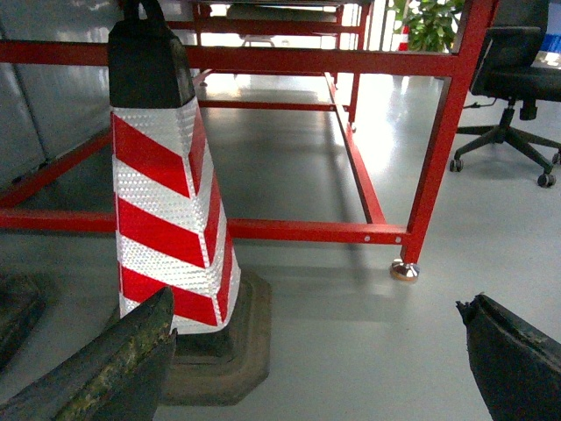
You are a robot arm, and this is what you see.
Operator: Could you tell me how far apart the point at (328, 155) and the point at (539, 408) really are (metres)?
Robot: Around 1.725 metres.
Operator: is the camera less than 3 metres away from the point at (328, 155)
Yes or no?
Robot: Yes.
Operator: the depth at the point at (376, 262) (metres)?
Robot: Around 1.027 metres.
Operator: How far off is the point at (524, 68) from whoever took this picture (metres)?
Robot: Around 1.403 metres.
Operator: What's the distance to the point at (358, 233) from the camera position (metres)?
Robot: Around 0.907 metres.
Operator: Is it the point at (539, 408) or the point at (411, 337) that's closer to the camera?
Robot: The point at (539, 408).
Operator: What's the depth of the point at (197, 267) in this frame (metres)?
Robot: Around 0.611 metres.
